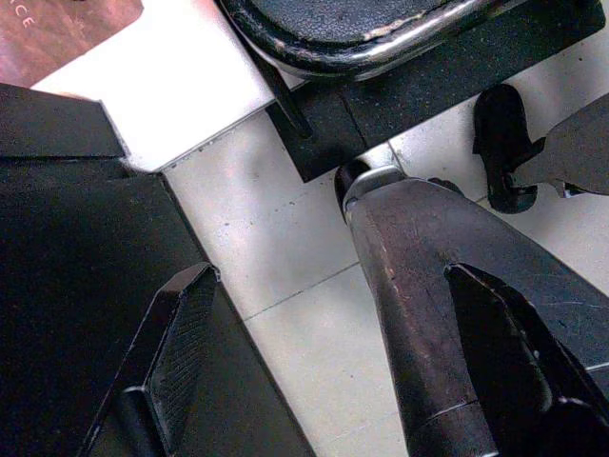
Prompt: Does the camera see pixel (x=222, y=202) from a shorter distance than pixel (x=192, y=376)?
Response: no

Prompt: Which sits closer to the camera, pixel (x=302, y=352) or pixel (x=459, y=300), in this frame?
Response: pixel (x=459, y=300)

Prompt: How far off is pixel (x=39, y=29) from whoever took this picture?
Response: 58.9 centimetres

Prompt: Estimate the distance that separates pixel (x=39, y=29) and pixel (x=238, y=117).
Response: 33.2 centimetres

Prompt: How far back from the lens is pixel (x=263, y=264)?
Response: 65.2 centimetres

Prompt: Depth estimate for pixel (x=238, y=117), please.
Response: 59.4 centimetres

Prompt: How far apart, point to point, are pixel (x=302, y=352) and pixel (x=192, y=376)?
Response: 62.5 centimetres

